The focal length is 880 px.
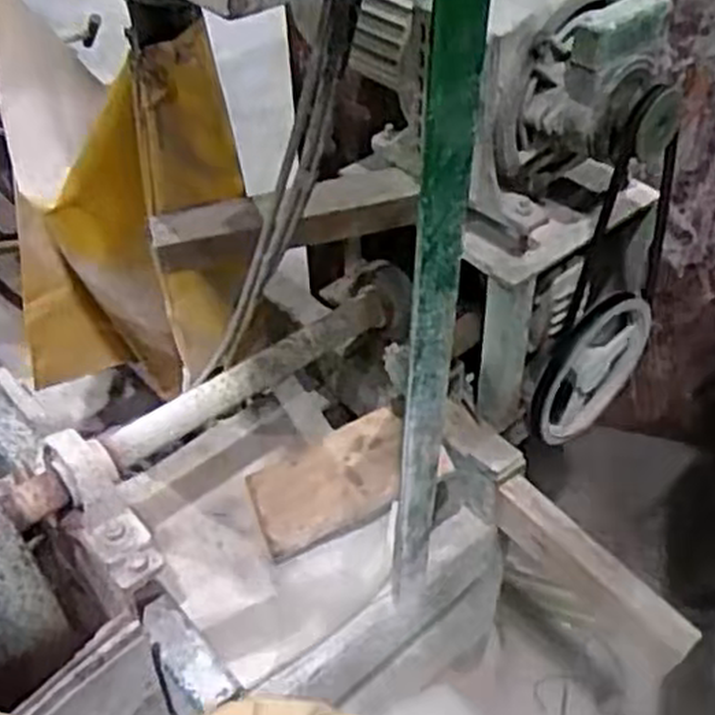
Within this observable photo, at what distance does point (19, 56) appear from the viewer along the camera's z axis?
121.4cm

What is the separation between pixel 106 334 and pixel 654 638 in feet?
3.06

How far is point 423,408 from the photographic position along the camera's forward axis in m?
0.82

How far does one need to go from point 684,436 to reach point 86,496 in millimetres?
1170

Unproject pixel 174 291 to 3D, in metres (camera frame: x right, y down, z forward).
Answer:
(-0.215, -0.078, 1.034)

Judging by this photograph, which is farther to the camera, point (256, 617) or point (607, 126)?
point (256, 617)

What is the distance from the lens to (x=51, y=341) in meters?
1.43

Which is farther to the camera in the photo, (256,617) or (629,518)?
(629,518)

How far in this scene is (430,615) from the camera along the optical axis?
110.3cm

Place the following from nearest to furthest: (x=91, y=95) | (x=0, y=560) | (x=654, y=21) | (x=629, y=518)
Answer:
1. (x=0, y=560)
2. (x=654, y=21)
3. (x=91, y=95)
4. (x=629, y=518)

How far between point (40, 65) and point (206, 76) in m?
0.45

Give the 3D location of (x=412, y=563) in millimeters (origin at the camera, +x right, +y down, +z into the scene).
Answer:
(64, 236, 1012)

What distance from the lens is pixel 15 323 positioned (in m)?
1.90

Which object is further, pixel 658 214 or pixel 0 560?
pixel 658 214

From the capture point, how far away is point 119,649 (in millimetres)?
797

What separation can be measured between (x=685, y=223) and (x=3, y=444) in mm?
1014

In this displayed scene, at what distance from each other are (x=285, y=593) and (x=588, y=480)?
34.26 inches

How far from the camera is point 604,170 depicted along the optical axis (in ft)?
3.43

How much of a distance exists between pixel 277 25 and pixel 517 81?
73.31 inches

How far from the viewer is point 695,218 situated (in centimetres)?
131.4

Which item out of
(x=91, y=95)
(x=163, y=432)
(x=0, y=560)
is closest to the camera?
(x=0, y=560)

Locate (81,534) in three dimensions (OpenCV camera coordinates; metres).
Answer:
(-0.276, 0.177, 0.889)

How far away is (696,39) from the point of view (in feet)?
3.62
